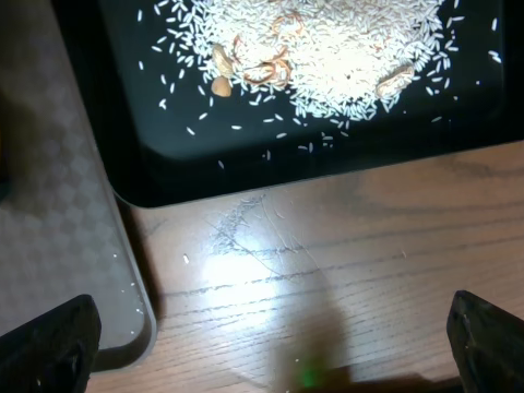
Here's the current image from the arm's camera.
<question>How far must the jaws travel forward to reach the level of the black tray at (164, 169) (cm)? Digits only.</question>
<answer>16.9</answer>
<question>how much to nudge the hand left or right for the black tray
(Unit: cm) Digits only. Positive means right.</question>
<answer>-7.5</answer>
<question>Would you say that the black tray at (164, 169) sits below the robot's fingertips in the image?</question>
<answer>no</answer>
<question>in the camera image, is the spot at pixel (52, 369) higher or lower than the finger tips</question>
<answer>lower</answer>
